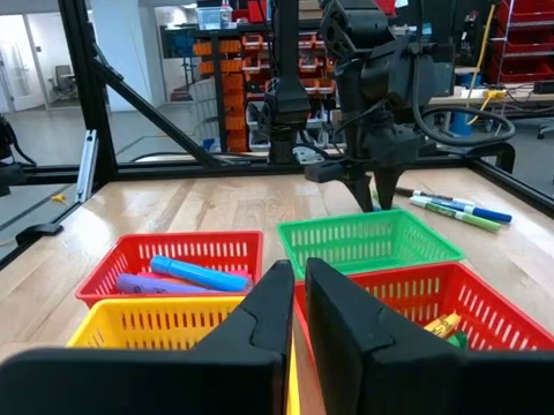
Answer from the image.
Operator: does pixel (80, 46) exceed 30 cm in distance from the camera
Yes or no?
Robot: Yes
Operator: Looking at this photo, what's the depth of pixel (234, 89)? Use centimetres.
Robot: 268.1 cm
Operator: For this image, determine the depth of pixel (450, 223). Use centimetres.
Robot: 52.7 cm
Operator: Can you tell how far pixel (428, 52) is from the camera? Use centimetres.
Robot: 43.5 cm
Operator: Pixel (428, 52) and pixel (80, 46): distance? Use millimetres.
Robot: 593 mm
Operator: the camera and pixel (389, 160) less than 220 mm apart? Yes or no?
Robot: No
